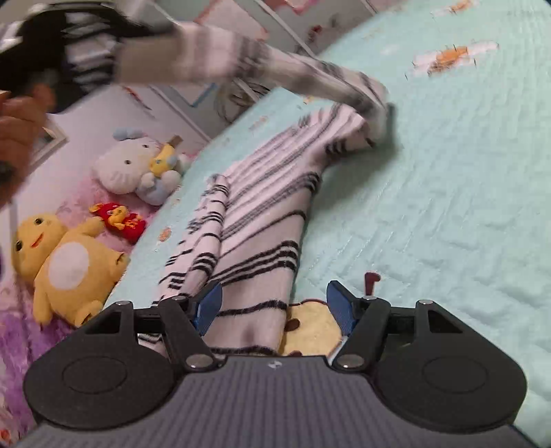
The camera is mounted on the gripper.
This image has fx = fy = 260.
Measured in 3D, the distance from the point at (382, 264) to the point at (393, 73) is 38cm.
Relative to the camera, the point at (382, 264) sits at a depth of 15cm.
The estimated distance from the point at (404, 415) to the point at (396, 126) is 28cm.
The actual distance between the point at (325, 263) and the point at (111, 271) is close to 109cm.
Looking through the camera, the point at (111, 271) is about 95cm away.
